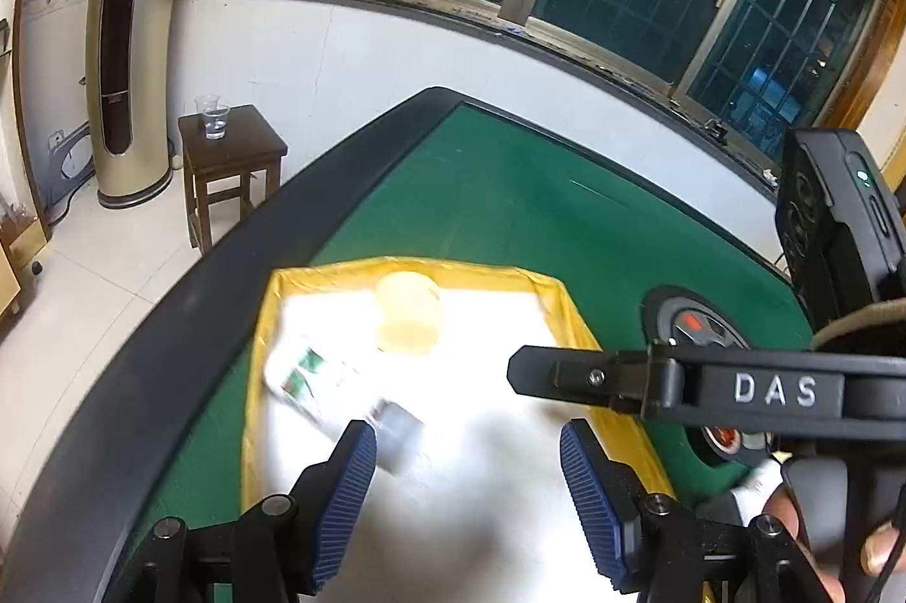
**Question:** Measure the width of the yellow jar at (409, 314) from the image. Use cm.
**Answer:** 3.4 centimeters

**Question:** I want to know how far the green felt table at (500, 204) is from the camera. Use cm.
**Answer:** 39.6 centimeters

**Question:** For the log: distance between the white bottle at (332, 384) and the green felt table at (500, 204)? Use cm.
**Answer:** 28.8 centimeters

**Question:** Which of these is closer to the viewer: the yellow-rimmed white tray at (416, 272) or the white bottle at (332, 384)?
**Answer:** the white bottle

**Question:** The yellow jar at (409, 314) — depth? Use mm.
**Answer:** 213 millimeters

